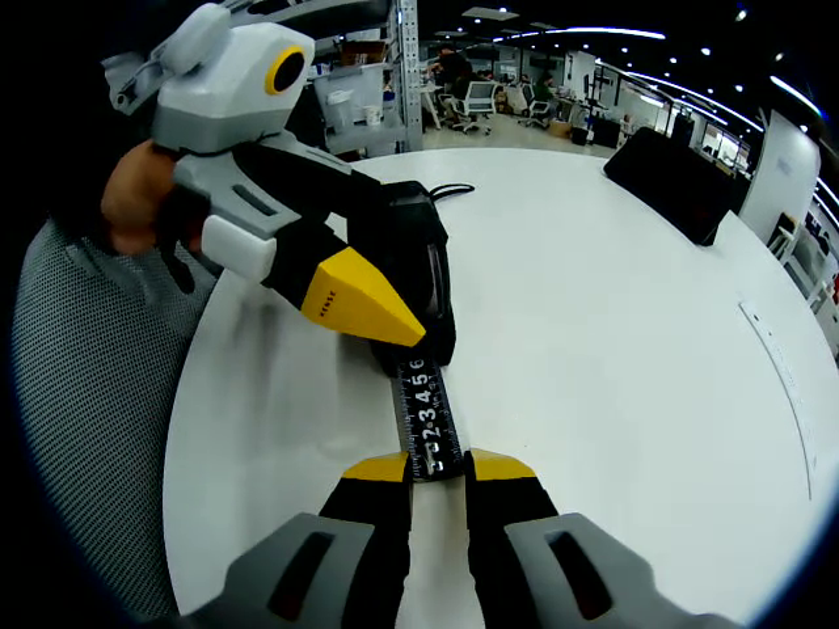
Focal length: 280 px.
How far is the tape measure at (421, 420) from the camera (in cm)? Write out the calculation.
Actual size ~ 2.3 cm
Opposite edges: (400, 426), (451, 414)
Size in the image = sqrt((451 - 400)**2 + (426 - 414)**2) = 52 px
Distance = focal length * actual size / size in the image = 280 * 2.3 / 52 = 12.4 cm
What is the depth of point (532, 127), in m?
3.363
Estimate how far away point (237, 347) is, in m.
0.170
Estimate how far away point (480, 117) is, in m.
3.225
